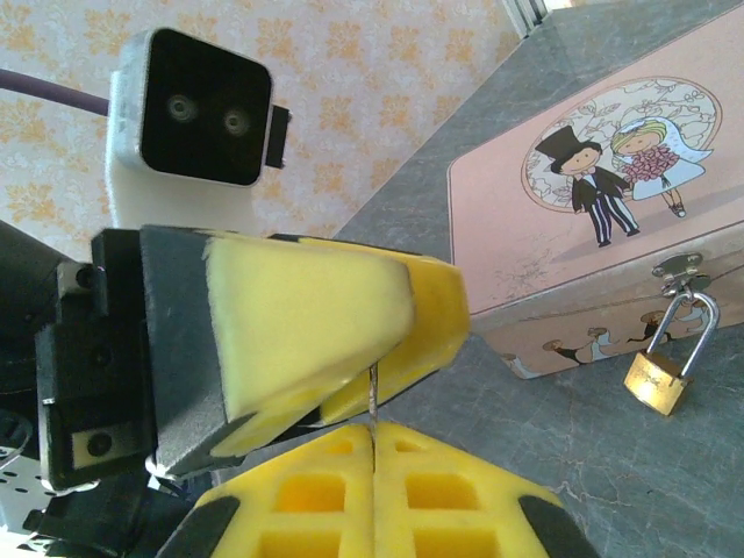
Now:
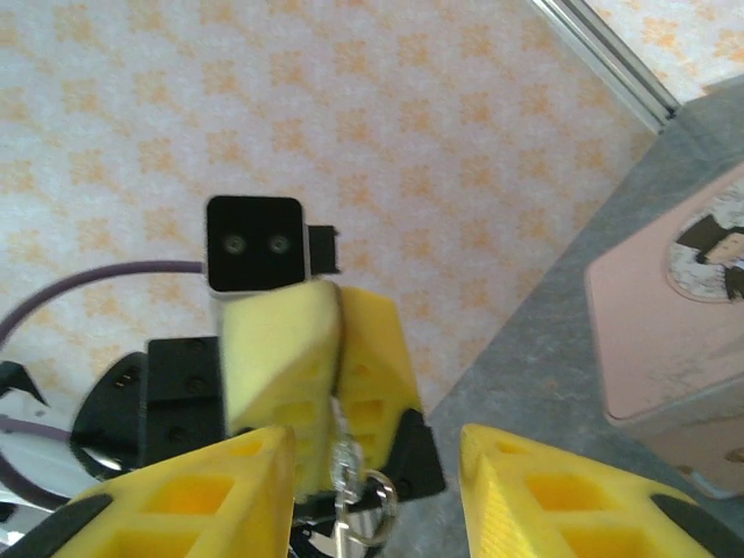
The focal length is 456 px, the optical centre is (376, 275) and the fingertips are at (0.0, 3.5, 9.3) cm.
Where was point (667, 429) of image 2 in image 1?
[505, 324]
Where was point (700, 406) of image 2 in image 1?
[536, 305]
